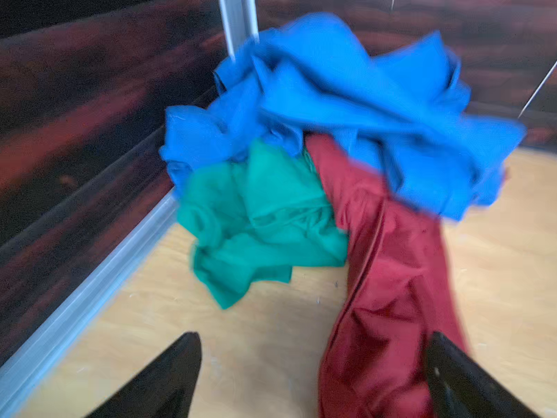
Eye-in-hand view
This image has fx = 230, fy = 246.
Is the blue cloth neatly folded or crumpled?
Crumpled
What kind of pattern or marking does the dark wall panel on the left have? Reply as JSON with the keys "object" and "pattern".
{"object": "dark wall panel", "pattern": "streaky wood grain"}
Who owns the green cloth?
The photo can't show who owns the green cloth.
What depth does the camera see the emerald-green cloth @ (262, 216) at?
22.7 centimetres
Give the range difference of the spot at pixel (179, 45) relative to the large royal-blue cloth @ (345, 98).
11.0 centimetres
